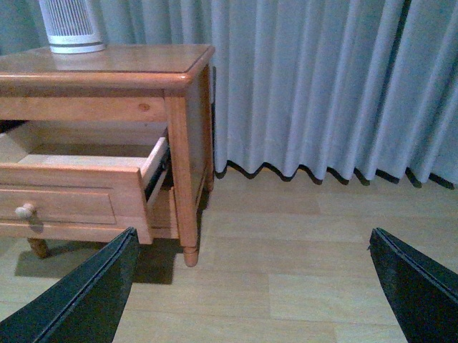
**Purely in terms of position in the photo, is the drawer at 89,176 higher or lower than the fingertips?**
Higher

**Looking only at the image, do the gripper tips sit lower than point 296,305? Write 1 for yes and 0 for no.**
0

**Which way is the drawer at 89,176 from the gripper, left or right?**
Left

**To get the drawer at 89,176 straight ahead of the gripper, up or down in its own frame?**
Down

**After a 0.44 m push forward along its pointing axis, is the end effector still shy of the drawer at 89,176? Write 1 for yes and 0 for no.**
0

